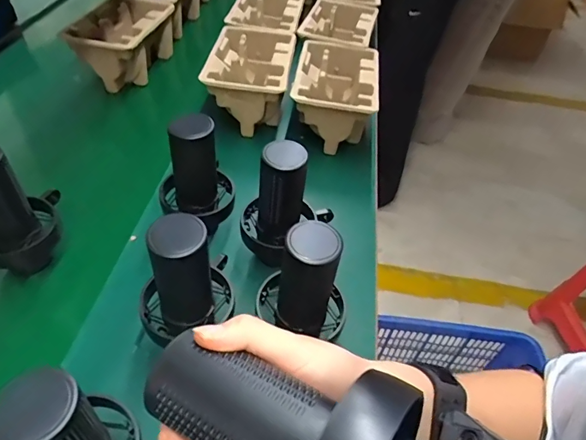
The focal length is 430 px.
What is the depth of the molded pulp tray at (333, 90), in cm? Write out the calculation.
Edge pixels: (332, 42), (332, 155)
True span ≈ 21.2 cm
Apparent span = 155 - 42 = 113 px
Distance = focal length * true span / apparent span = 430 * 21.2 / 113 = 80.7 cm
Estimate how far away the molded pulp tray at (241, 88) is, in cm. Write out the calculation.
Edge pixels: (246, 26), (247, 137)
True span ≈ 21.1 cm
Apparent span = sqrt((247 - 246)^2 + (137 - 26)^2) = 111 px
Distance = focal length * true span / apparent span = 430 * 21.1 / 111 = 81.7 cm
